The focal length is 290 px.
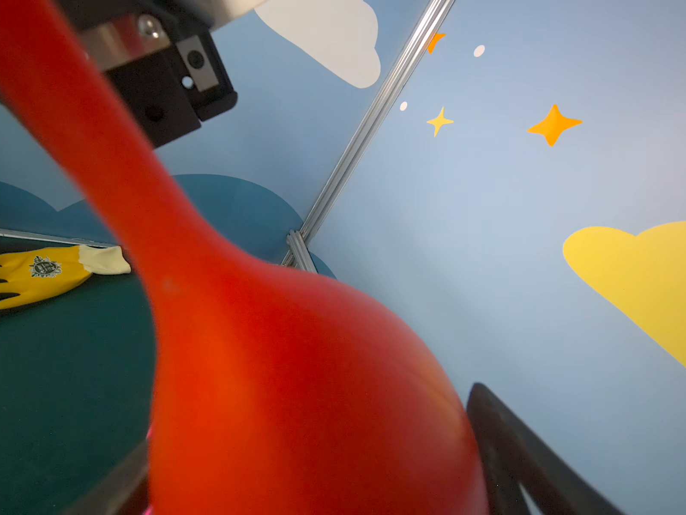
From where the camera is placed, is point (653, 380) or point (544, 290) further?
point (544, 290)

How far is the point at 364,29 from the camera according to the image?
0.608 meters

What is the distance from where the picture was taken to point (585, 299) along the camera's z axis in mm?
396

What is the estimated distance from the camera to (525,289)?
0.451 meters

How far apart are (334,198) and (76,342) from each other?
2.089 feet

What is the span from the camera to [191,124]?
120mm

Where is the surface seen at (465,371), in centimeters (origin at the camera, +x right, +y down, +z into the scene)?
(20.5, 17.7, 50.5)

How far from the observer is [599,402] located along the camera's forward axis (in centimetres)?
37.5

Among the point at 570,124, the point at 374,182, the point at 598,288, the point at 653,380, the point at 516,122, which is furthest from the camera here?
the point at 374,182

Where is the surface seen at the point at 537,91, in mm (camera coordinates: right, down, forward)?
(314, -252, 469)

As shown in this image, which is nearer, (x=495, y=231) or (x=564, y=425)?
(x=564, y=425)

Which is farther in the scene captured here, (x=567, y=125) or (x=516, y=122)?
(x=516, y=122)

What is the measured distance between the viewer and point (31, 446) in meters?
0.360

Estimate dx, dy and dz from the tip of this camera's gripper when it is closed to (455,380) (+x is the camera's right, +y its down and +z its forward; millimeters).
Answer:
(195, 150, 419)

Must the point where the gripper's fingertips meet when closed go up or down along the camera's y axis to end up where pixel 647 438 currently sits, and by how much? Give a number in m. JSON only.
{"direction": "down", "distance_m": 0.140}

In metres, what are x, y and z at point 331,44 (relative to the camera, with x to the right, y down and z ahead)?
(-0.026, -0.427, 0.598)

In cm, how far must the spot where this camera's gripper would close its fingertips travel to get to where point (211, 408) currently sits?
5.0

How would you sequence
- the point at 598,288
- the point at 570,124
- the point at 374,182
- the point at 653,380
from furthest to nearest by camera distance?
the point at 374,182 > the point at 570,124 > the point at 598,288 > the point at 653,380

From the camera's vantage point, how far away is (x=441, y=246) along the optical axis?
1.863 ft

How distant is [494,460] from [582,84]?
54.0cm

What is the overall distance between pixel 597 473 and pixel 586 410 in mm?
63

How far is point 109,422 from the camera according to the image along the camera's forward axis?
416mm

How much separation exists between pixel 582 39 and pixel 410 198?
349mm

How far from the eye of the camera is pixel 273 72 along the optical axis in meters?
0.586

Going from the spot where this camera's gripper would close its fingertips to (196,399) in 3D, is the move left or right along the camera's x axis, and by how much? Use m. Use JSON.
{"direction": "left", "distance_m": 0.026}

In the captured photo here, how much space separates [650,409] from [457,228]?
0.318m

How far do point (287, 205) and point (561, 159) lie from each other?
62.0 centimetres
